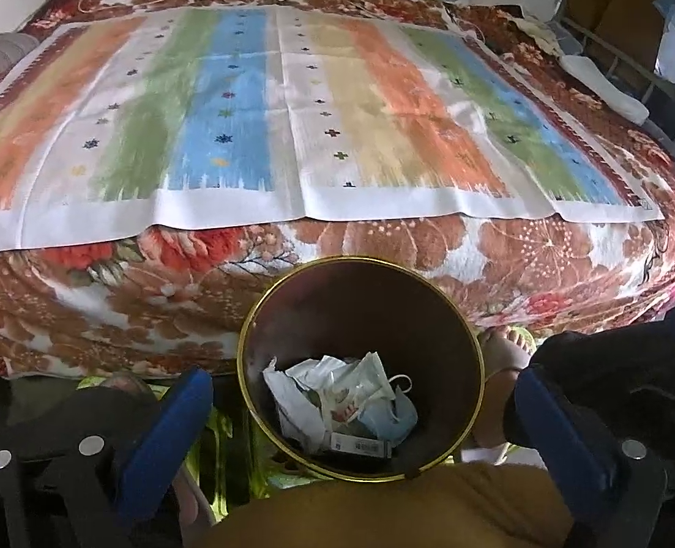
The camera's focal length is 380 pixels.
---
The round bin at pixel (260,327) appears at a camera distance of 38.3 cm.
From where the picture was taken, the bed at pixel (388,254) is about 42.2 cm away.
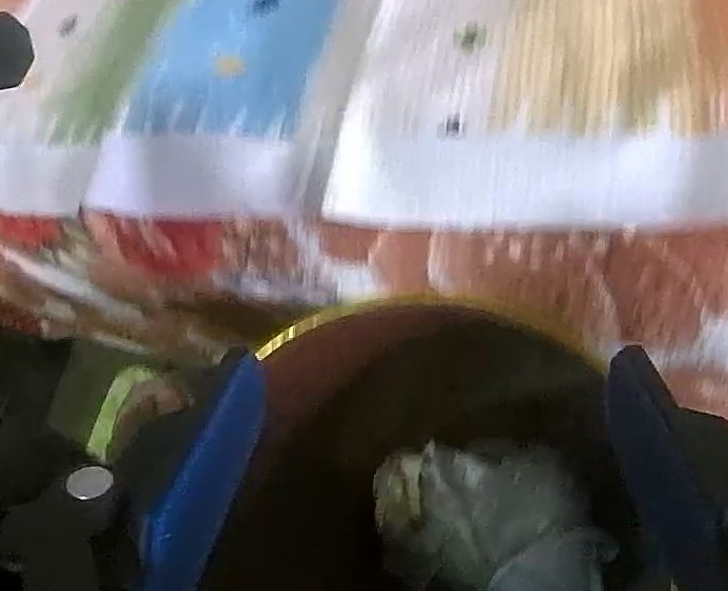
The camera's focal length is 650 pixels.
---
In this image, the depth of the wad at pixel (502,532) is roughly 40.9 cm.
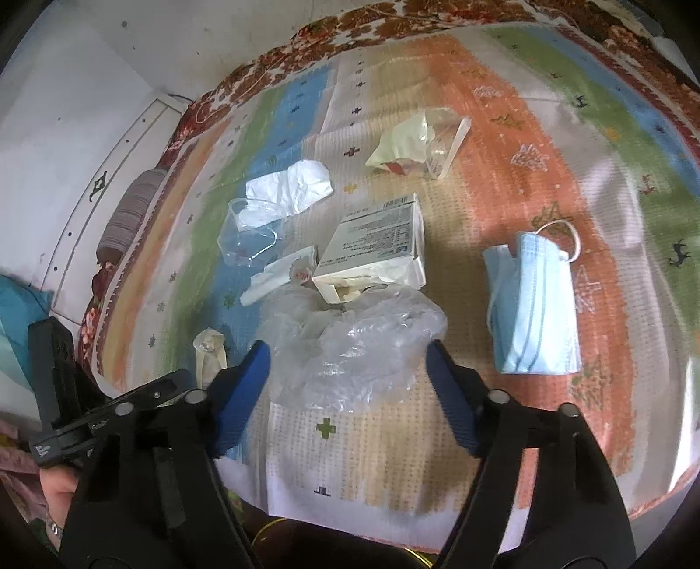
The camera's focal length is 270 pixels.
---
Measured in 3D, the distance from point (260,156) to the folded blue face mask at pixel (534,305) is 45.5 cm.
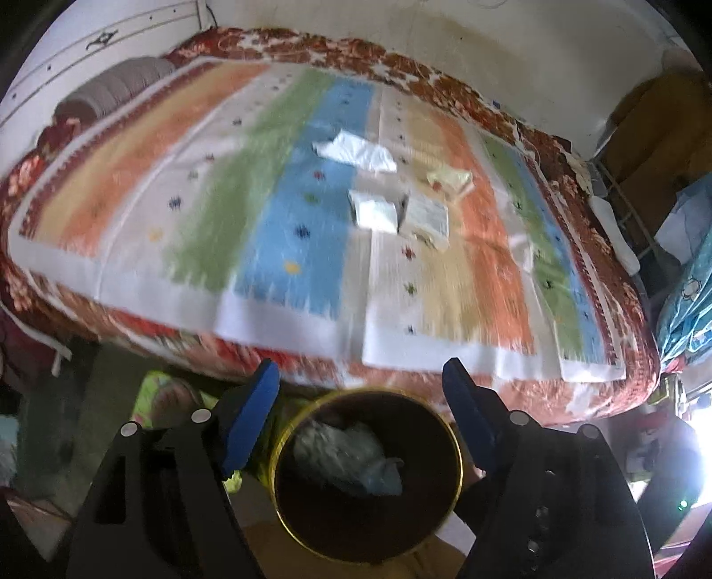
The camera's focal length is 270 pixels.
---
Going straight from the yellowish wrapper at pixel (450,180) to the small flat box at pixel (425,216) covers 11.2 cm.
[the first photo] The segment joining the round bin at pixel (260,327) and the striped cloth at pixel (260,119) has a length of 28.5 cm.
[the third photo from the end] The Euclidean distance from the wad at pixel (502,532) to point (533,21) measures 31.9 cm.
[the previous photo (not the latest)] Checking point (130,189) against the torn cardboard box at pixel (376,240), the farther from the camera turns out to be point (130,189).
